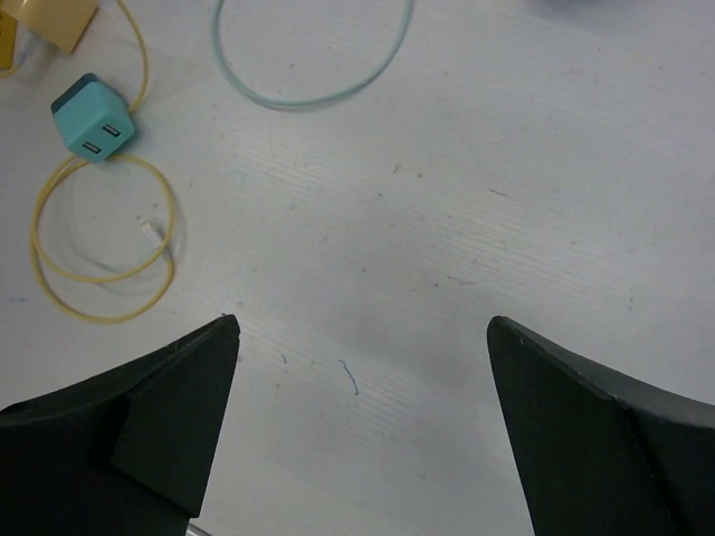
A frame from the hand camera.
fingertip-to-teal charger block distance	25.1 centimetres.
